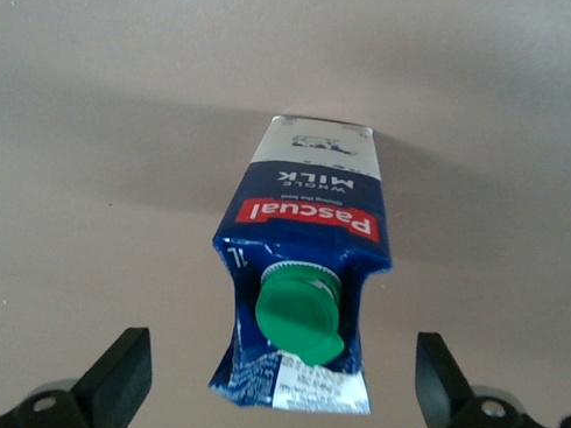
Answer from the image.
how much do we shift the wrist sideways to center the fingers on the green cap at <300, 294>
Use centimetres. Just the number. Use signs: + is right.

+0.6

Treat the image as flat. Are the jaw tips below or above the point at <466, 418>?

above

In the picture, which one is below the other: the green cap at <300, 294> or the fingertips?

the fingertips

